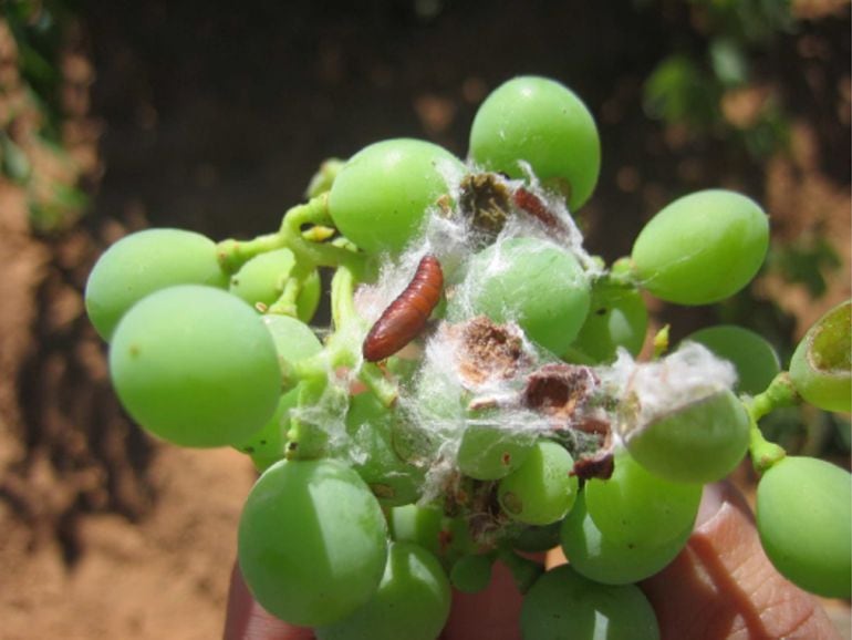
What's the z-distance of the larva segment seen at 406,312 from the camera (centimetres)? 12.9 cm
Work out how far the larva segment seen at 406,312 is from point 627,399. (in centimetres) 2.3 cm
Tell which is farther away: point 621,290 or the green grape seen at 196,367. point 621,290
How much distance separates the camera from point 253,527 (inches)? 5.0 in
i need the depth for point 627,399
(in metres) 0.123 m
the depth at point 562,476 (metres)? 0.134 m
